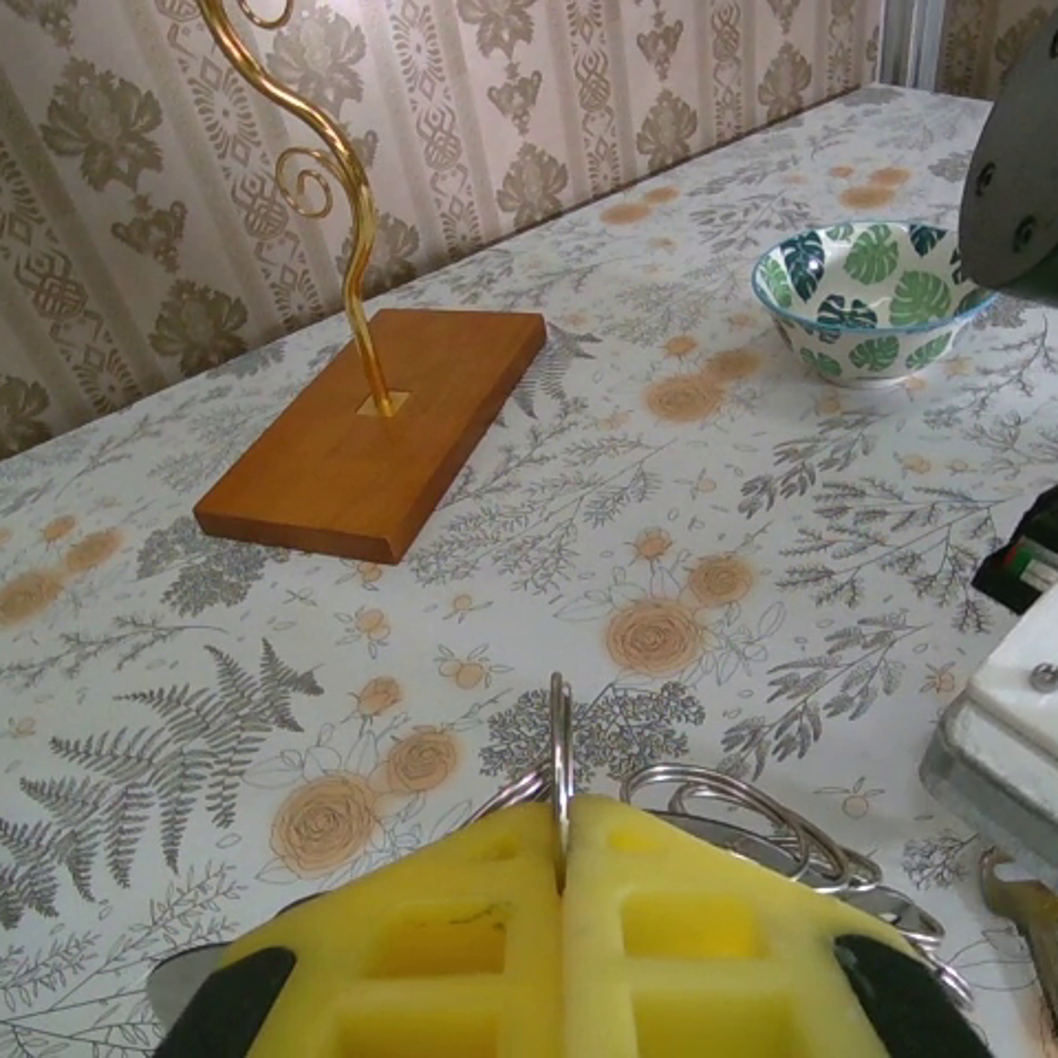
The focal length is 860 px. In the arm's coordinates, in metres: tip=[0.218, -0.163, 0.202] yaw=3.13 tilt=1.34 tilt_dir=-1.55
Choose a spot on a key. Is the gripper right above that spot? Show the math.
Key: at (1037, 944)
Going straight down, the gripper lands: below the image
Error right in the image: about 0.111 m
Error up in the image: about 0.062 m
Image right, in the arm's axes = (cos(yaw), sin(yaw)) = (cos(3.13), sin(3.13)) = (-1.000, 0.012)
Image up, in the arm's axes = (-sin(yaw), cos(yaw)) = (-0.012, -1.000)
Move = error right * image right + error up * image up = 0.111 * (-1.000, 0.012) + 0.062 * (-0.012, -1.000) = (-0.112, -0.061) m
Goal = tip + move = (0.218, -0.163) + (-0.112, -0.061) = (0.106, -0.224) m
Length of the move = sqrt((-0.112)^2 + (-0.061)^2) = 0.128 m
Lined up (within 0.02 m)? 0.128 >= 0.02, so no
